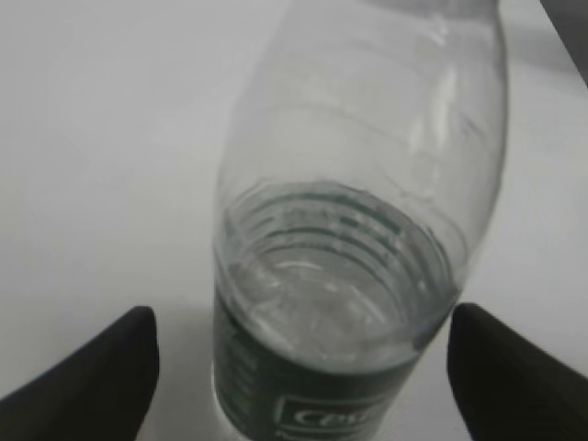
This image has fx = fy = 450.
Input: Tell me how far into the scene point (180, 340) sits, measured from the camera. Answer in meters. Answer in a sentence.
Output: From where the picture was taken, point (180, 340) is about 0.176 m away.
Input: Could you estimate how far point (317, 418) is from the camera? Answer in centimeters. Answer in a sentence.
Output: Measured from the camera, point (317, 418) is 10.4 cm away.
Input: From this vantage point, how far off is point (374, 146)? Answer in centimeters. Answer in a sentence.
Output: Along the camera's viewing axis, point (374, 146) is 29.0 cm out.
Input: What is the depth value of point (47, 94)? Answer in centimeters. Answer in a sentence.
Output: The estimated depth of point (47, 94) from the camera is 29.0 cm.
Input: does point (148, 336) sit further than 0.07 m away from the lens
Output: yes
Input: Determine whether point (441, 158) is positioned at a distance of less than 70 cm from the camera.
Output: yes
